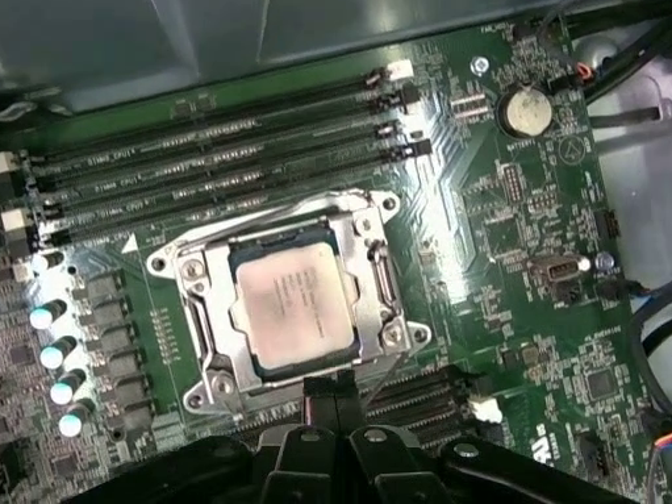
The chip at pixel (293, 309) is roughly 44 mm across.
